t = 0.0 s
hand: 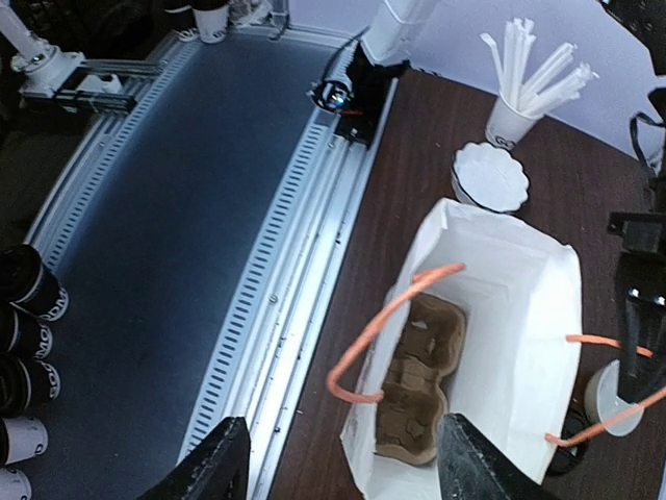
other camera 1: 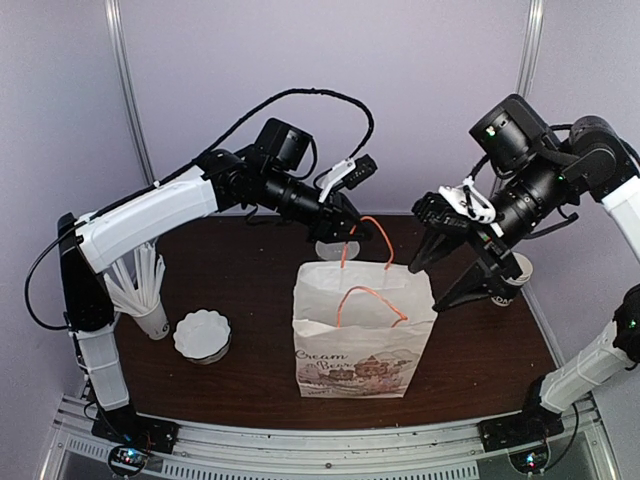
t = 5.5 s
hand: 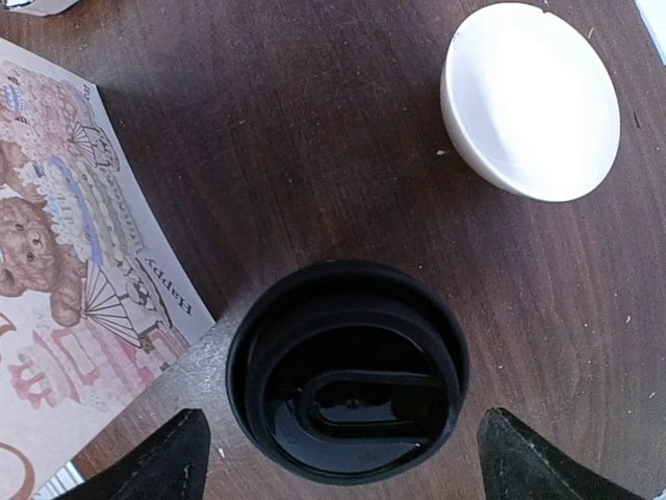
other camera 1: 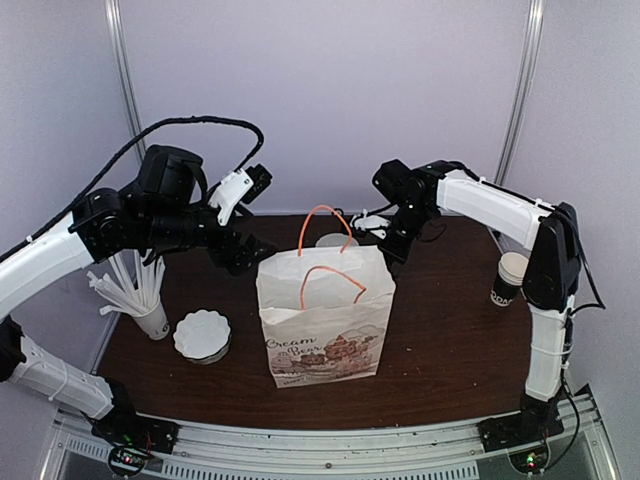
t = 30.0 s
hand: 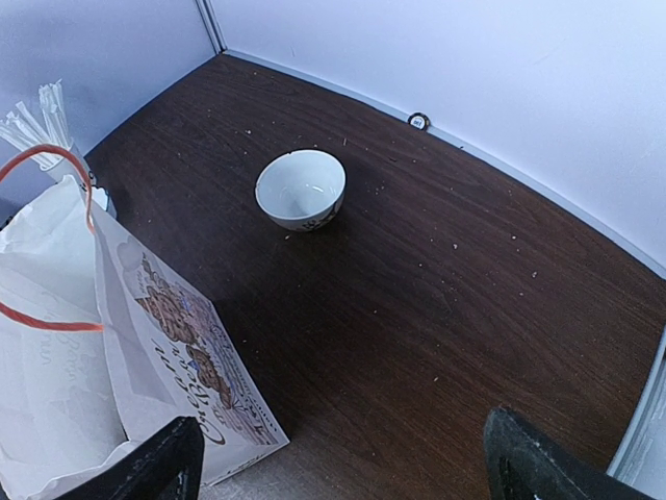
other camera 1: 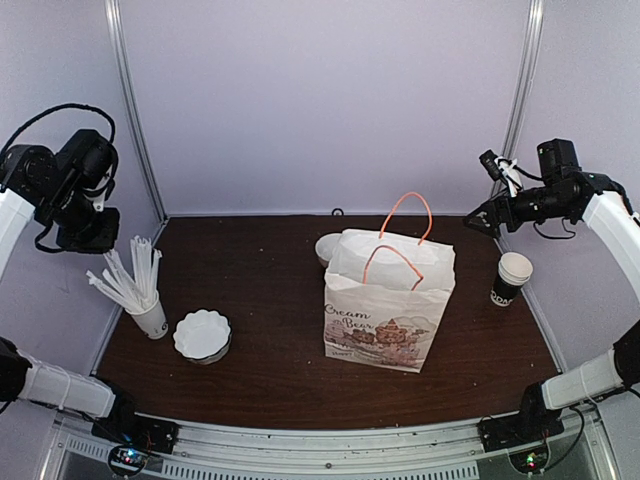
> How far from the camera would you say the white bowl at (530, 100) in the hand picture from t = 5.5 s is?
Looks like 178 mm.
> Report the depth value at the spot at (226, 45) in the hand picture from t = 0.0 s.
Around 689 mm.
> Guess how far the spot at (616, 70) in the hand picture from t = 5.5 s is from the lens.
Maybe 216 mm.
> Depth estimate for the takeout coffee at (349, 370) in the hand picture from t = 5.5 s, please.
Maybe 105 mm.
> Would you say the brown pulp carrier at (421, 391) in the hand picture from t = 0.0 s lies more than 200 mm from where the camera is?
Yes.
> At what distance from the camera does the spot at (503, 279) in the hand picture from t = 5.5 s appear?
It's about 227 mm away.
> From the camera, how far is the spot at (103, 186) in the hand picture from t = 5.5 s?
Estimated at 174 mm.
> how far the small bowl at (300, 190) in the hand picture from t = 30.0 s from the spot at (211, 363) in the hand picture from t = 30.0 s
280 mm or so.
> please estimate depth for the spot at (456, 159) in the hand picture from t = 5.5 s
The camera is 221 mm from the spot at (456, 159) in the hand picture from t = 5.5 s.
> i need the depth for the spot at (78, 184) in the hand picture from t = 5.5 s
150 mm.
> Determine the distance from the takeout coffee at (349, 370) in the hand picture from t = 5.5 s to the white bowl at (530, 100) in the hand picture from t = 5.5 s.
It comes to 185 mm.
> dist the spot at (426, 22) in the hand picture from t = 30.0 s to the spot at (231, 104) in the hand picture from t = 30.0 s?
My estimate is 420 mm.
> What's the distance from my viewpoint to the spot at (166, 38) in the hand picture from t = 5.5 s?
About 210 mm.
